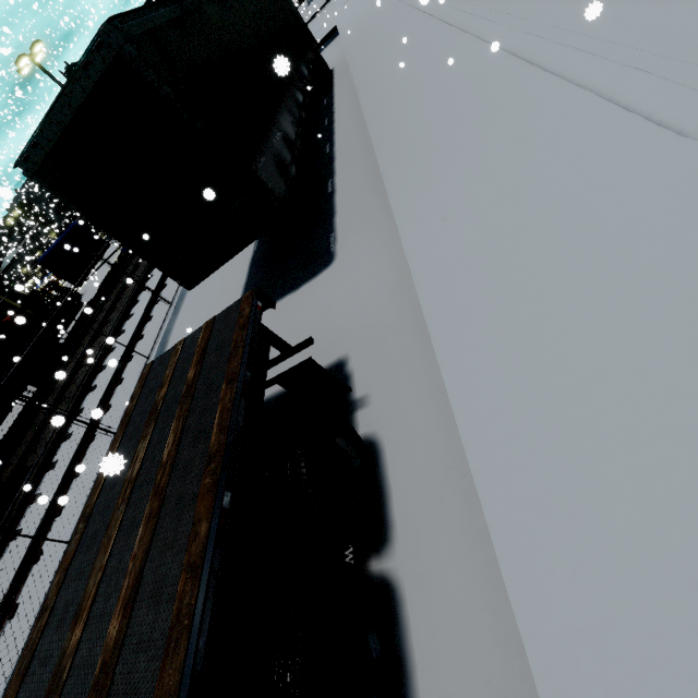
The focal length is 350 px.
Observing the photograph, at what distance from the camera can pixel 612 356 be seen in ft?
7.64

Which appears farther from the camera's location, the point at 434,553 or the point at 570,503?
the point at 434,553

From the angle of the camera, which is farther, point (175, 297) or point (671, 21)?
point (175, 297)

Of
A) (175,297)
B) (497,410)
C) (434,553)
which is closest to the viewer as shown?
(497,410)

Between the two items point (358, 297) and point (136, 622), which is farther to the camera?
point (358, 297)

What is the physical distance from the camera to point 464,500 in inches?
112

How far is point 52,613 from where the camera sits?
2713 mm

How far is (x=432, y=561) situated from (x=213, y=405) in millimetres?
2174

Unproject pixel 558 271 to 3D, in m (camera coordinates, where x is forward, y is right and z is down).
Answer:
(2.90, 1.75, -0.65)

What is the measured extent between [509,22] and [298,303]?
260 inches

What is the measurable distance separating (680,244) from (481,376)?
1.61 metres

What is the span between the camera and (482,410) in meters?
2.67

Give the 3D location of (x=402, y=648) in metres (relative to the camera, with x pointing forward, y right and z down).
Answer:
(2.58, 0.40, 2.21)

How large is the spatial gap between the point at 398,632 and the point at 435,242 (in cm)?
373

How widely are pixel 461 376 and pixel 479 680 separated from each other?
2018 millimetres

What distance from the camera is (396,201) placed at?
203 inches

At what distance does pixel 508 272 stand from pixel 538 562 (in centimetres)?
232

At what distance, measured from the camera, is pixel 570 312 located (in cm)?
265

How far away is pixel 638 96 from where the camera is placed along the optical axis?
3.34 m

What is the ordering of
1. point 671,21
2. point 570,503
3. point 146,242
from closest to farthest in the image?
1. point 570,503
2. point 671,21
3. point 146,242

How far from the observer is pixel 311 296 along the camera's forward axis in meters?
6.20

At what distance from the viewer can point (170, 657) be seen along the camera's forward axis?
1.78 metres

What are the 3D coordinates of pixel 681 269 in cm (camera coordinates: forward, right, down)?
(235, 223, -53)
